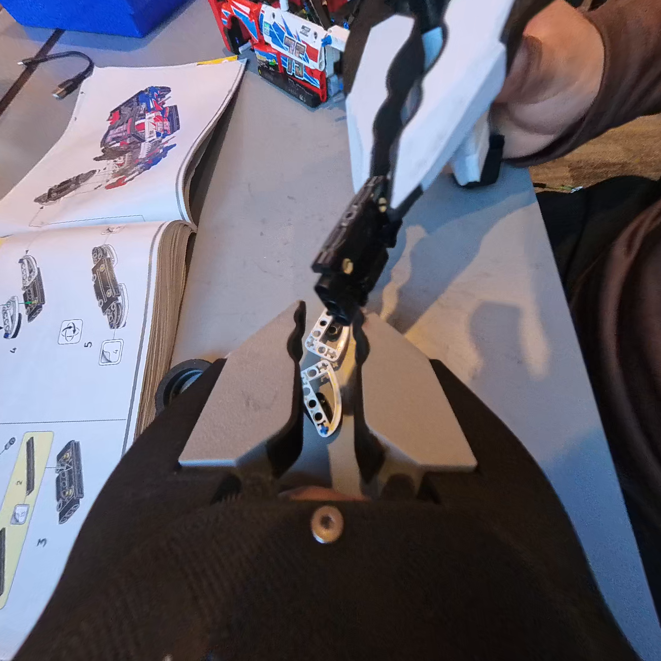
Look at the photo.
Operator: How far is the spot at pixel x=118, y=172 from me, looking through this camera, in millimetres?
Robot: 255 millimetres
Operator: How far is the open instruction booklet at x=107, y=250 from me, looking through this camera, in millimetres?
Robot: 194 millimetres
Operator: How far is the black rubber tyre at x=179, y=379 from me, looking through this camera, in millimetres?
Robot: 178 millimetres
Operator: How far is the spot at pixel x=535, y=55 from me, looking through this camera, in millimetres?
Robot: 137 millimetres
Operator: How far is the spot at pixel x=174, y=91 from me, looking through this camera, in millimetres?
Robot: 317 millimetres
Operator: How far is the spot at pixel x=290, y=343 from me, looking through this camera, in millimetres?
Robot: 102 millimetres
